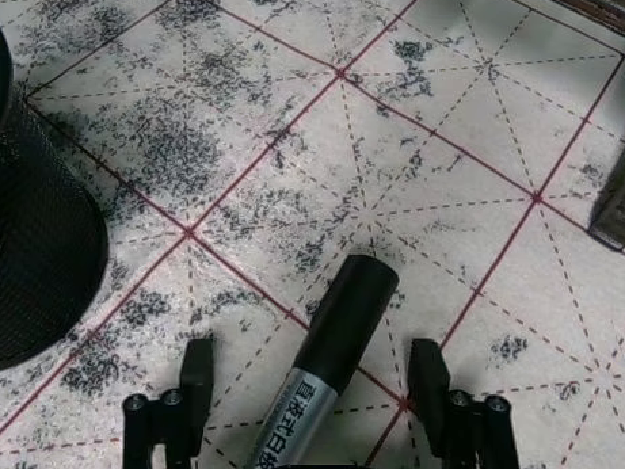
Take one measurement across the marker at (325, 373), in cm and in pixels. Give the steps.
Physical span ~ 1.8 cm
Opposite edges: (296, 359), (347, 384)
Span in the image = sqrt((347 - 296)**2 + (384 - 359)**2) = 57 px
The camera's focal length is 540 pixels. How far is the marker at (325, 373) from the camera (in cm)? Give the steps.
Distance from the camera = focal length * physical span / span in the image = 540 * 1.8 / 57 = 17.1 cm
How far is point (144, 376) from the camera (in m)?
0.18
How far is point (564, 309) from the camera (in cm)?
19.3
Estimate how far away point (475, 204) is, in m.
0.21
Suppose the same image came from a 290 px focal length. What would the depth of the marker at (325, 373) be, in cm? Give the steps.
Distance from the camera = focal length * physical span / span in the image = 290 * 1.8 / 57 = 9.2 cm
